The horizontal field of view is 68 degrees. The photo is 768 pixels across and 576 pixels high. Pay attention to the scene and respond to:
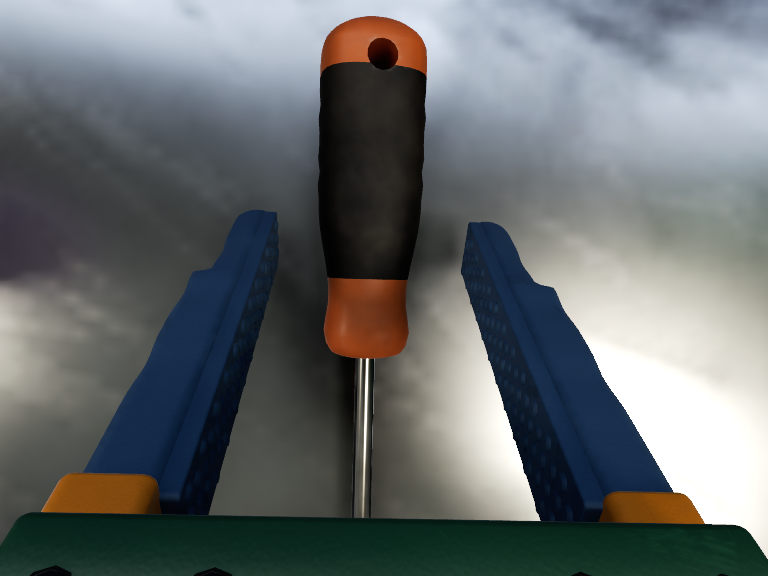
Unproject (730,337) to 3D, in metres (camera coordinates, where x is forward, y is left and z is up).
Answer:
(0.194, -0.119, -0.017)

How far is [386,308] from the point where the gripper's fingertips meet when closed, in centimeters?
2.0

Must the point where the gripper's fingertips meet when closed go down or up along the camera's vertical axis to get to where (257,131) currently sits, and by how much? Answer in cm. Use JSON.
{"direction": "up", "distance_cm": 3.9}

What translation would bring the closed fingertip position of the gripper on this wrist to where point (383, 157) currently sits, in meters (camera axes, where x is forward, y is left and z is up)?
(-0.006, -0.003, 0.024)

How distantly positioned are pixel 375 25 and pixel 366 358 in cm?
9.7

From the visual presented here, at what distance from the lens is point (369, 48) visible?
0.544 ft

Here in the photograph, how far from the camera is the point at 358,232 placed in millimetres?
163

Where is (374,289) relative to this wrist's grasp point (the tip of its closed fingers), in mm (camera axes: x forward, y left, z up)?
(-1, -1, -14)

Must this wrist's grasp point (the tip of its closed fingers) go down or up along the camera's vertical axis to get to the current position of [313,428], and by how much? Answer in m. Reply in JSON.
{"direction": "down", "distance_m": 0.061}

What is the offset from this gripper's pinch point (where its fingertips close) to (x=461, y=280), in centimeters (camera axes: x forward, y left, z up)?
(2.4, -3.0, -1.1)

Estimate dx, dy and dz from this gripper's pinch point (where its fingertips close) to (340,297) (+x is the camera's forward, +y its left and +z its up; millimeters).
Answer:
(0, 9, -16)

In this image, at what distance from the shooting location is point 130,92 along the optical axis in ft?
0.623

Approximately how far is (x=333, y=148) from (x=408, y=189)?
0.081 ft

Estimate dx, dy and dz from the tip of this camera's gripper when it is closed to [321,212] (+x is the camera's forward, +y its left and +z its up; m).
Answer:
(0.002, 0.015, 0.009)

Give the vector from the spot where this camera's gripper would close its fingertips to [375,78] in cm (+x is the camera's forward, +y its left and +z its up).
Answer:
(-0.7, -0.1, 4.6)

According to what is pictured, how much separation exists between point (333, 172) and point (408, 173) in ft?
0.072

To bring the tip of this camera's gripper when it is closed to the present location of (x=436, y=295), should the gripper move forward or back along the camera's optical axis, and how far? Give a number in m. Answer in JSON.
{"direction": "forward", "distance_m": 0.024}

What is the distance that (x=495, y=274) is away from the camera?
0.449 feet

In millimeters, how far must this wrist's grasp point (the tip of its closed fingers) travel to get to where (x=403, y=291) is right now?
18

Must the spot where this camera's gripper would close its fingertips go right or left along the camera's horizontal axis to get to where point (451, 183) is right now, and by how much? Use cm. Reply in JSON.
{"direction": "right", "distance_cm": 2.6}
